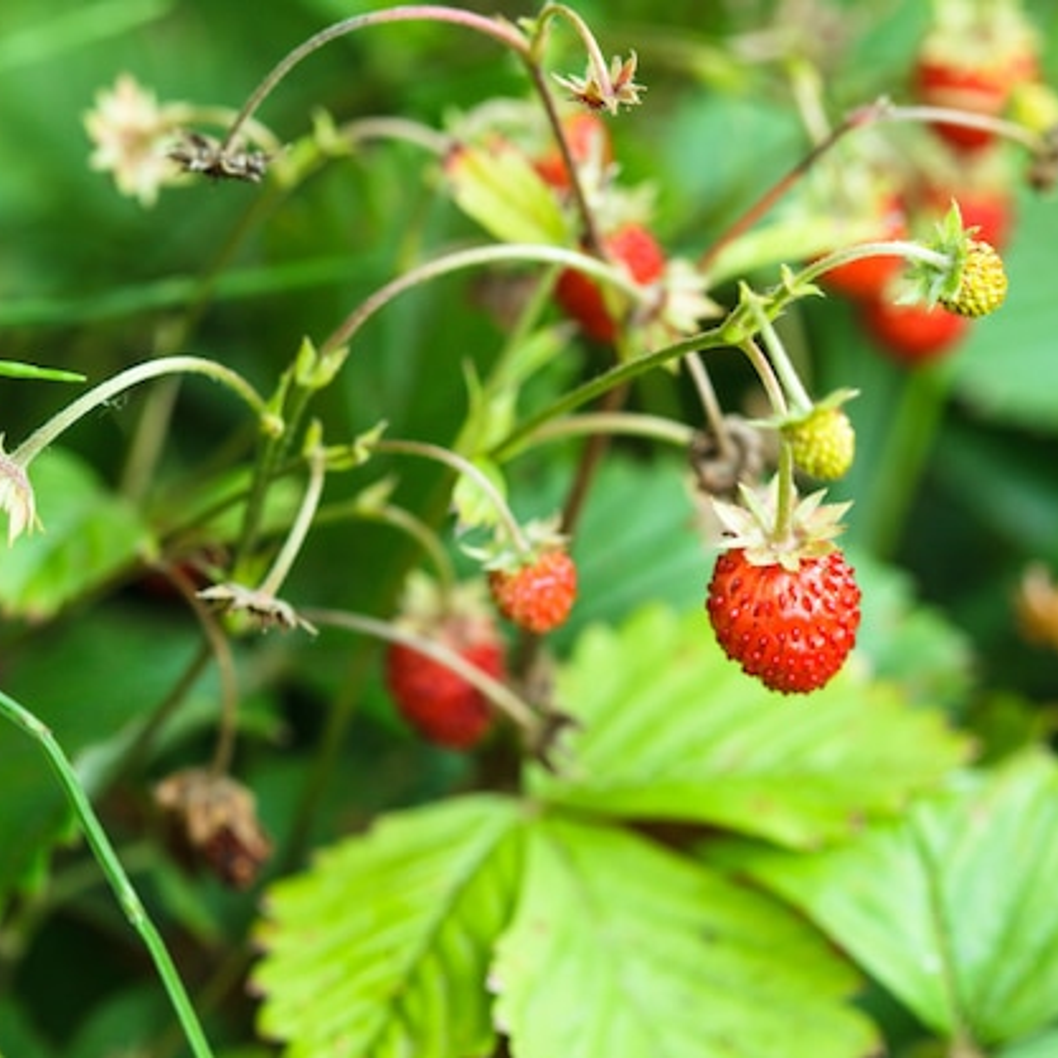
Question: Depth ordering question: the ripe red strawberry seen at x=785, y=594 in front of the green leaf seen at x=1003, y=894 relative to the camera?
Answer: yes

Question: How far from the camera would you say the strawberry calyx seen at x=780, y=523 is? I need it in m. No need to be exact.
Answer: The estimated depth of the strawberry calyx seen at x=780, y=523 from the camera is 0.23 meters.

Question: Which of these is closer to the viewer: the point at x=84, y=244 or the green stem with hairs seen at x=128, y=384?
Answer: Comparing the point at x=84, y=244 and the green stem with hairs seen at x=128, y=384, the smaller distance from the camera belongs to the green stem with hairs seen at x=128, y=384.

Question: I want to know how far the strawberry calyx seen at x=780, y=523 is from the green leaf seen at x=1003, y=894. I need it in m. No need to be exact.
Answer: As the crow flies, the strawberry calyx seen at x=780, y=523 to the green leaf seen at x=1003, y=894 is 0.08 meters.

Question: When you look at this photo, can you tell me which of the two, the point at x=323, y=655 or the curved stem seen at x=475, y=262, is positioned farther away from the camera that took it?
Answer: Of the pair the point at x=323, y=655 and the curved stem seen at x=475, y=262, the one farther out is the point at x=323, y=655.

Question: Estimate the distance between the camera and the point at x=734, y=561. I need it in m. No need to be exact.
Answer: In camera coordinates, the point at x=734, y=561 has a depth of 0.23 meters.

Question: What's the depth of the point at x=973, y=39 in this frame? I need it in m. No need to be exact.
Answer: The distance from the camera to the point at x=973, y=39 is 0.32 meters.

